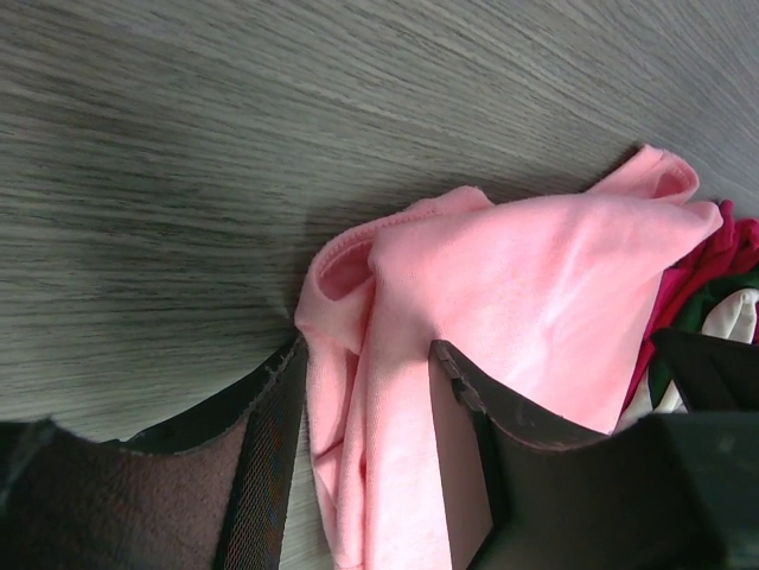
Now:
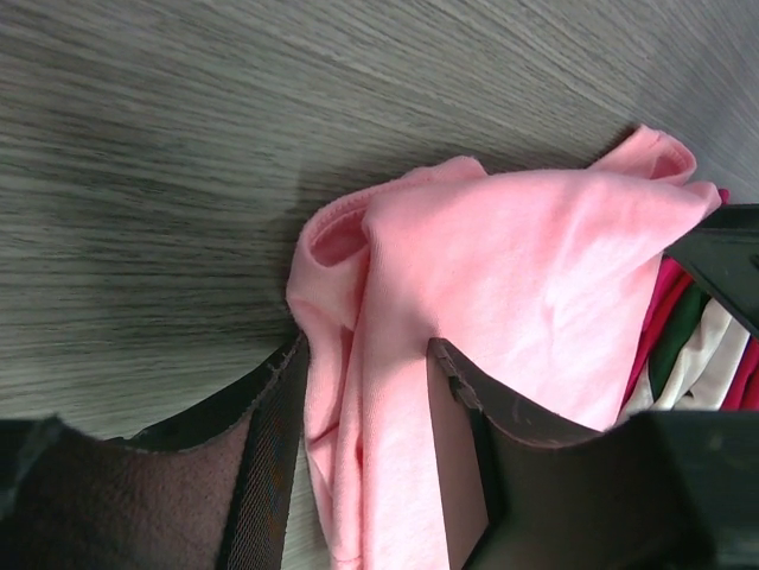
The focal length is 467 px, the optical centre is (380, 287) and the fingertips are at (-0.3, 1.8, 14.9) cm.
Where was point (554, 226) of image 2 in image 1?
[555, 253]
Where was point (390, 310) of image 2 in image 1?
[394, 336]
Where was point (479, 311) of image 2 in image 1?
[480, 337]
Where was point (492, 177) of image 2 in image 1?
[495, 208]
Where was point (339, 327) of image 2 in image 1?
[345, 351]
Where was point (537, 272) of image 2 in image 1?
[538, 298]
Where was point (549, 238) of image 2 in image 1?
[550, 265]
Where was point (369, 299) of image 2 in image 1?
[374, 327]
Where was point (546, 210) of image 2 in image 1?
[547, 238]
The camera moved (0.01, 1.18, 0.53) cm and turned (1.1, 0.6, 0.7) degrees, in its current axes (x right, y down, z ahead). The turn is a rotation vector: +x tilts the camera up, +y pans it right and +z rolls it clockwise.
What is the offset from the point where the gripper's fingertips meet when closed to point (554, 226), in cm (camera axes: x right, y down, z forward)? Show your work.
Match in image 1: (555, 253)
Lens distortion: small
With the camera's turn undone = (555, 253) rotated by (-1.1, -0.6, -0.7) degrees = (549, 260)
Parallax in y = 260 - 226 = 34 px
Pixels from centre = 260 - 287 = -27 px
Depth = (focal length * move down - pixels from centre * move ahead) / parallax = (467 * 1.18 - (-27) * 0.53) / 34 = (551.06 - (-14.31)) / 34 = 565.37 / 34 = 16.6 cm
Right of the camera = (x - centre x) * depth / focal length = (554 - 380) * 16.6 / 467 = 6.2 cm
Down from the camera = (y - centre y) * depth / focal length = (226 - 287) * 16.6 / 467 = -2.2 cm
From the fingertips = (right, down, depth) - fingertips = (6.2, -2.2, 16.6) - (-0.3, 1.8, 14.9) = (6.5, -4.0, 1.7) cm
Is that point where the fingertips would close? no
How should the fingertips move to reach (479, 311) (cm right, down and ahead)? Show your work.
Match in image 1: (480, 337)
Lens distortion: small
With the camera's turn undone = (480, 337) rotated by (-1.1, -0.6, -0.7) degrees = (476, 345)
Parallax in y = 345 - 311 = 34 px
Pixels from centre = 345 - 287 = 58 px
Depth = (focal length * move down - pixels from centre * move ahead) / parallax = (467 * 1.18 - 58 * 0.53) / 34 = (551.06 - 30.74) / 34 = 520.32 / 34 = 15.3 cm
Right of the camera = (x - centre x) * depth / focal length = (479 - 380) * 15.3 / 467 = 3.2 cm
Down from the camera = (y - centre y) * depth / focal length = (311 - 287) * 15.3 / 467 = 0.8 cm
From the fingertips = (right, down, depth) - fingertips = (3.2, 0.8, 15.3) - (-0.3, 1.8, 14.9) = (3.5, -1.0, 0.4) cm
Is that point where the fingertips would close? maybe
